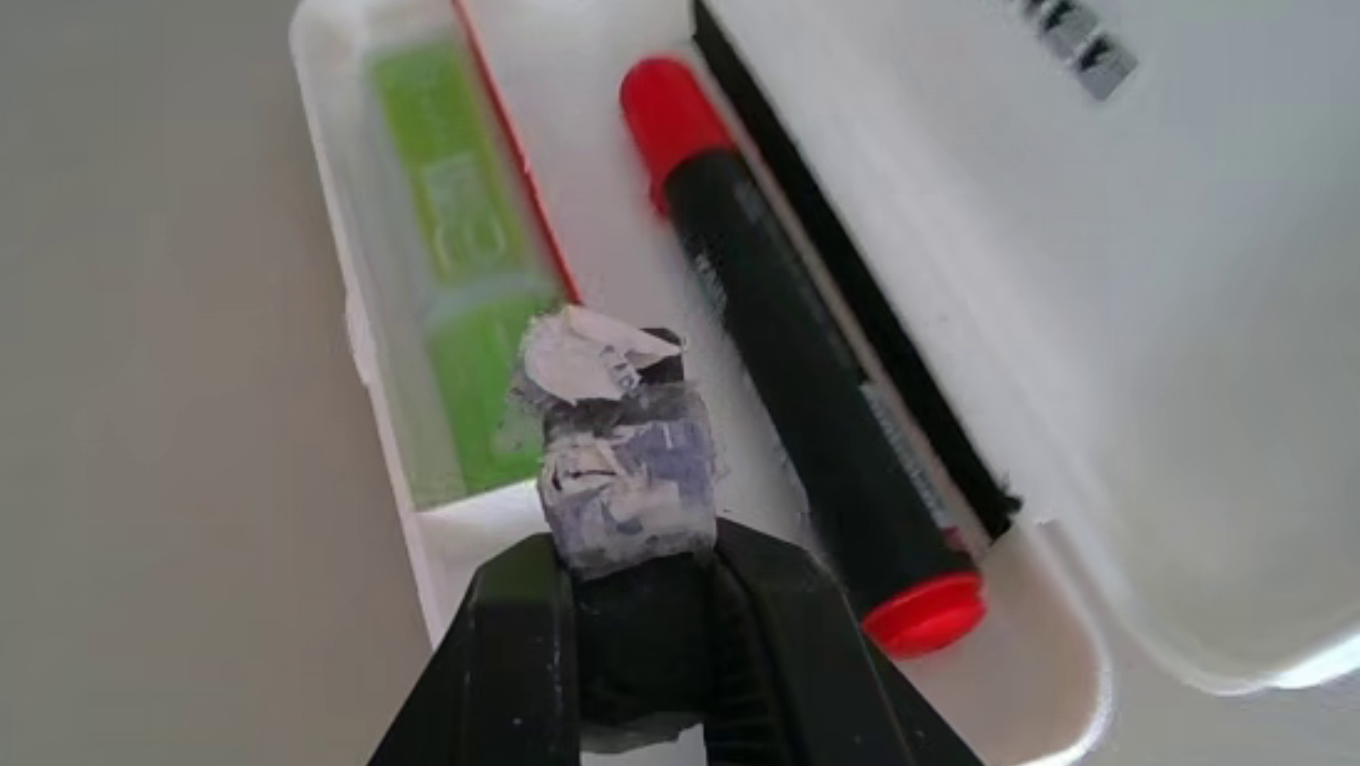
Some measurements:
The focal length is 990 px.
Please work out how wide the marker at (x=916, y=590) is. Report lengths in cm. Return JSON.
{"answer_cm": 1.5}
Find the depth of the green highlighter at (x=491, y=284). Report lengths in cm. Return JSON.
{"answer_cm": 17.3}
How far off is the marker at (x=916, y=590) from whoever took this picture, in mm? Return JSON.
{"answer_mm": 133}
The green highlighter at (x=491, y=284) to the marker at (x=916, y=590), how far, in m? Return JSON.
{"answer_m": 0.087}
